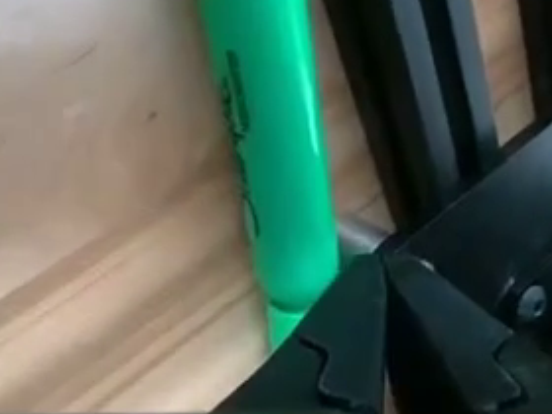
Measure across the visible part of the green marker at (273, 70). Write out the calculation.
True size ≈ 1.7 cm
Opposite edges: (216, 80), (314, 64)
Apparent size = √((314 − 216)² + (80 − 64)²) = 99 px
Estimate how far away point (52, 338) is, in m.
0.113
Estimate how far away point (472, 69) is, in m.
0.134
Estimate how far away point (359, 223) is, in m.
0.143
